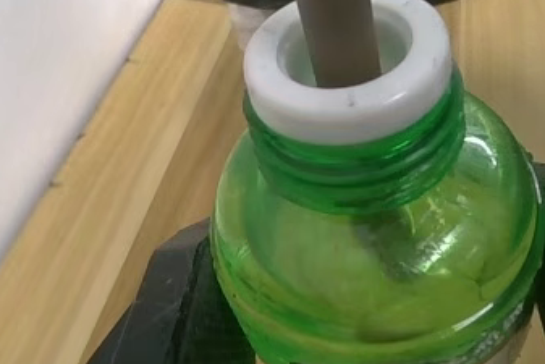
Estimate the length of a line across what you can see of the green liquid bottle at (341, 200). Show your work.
Real size ≈ 4.0 cm
Endpoints: (220, 177), (542, 238)
Size in the image = sqrt((542 - 220)^2 + (238 - 177)^2) = 328 px
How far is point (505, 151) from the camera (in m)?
0.08
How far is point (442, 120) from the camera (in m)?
0.07
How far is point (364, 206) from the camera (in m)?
0.07
